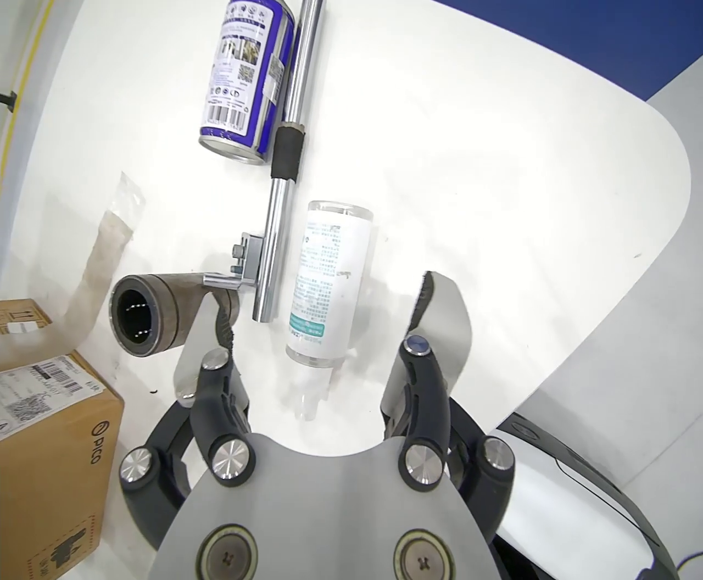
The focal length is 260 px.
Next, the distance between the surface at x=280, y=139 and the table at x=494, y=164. roughly 5.1 inches
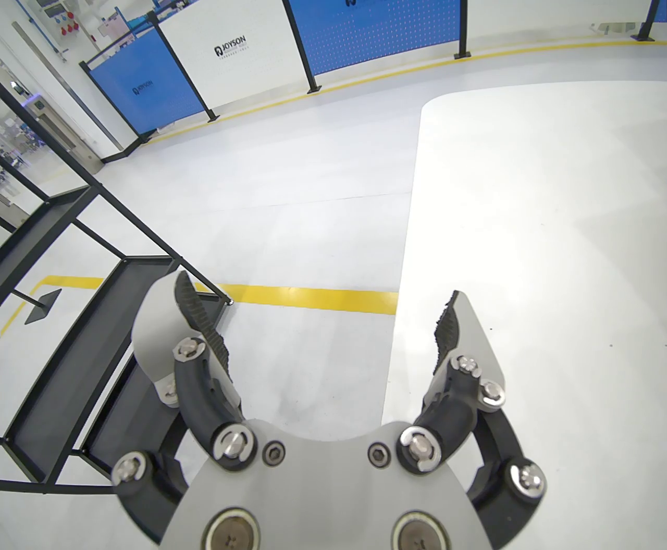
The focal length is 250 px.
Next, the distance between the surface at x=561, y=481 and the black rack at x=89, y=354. roughly 43.6 inches
